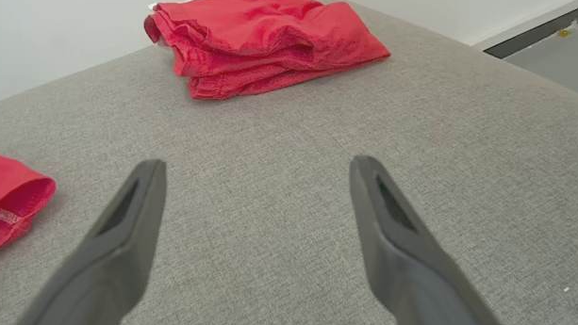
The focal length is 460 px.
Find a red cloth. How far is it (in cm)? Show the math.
Location: (258, 40)
Edges: (174, 54), (361, 21)
Size in the image = √((361 − 174)² + (54 − 21)²) = 190 px
Physical size ≈ 14.1 cm
Distance from the camera = focal length × physical size ÷ size in the image = 460 × 14.1 ÷ 190 = 34.1 cm
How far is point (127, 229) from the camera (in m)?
0.085
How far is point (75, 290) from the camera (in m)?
0.073
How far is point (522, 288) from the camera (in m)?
0.196
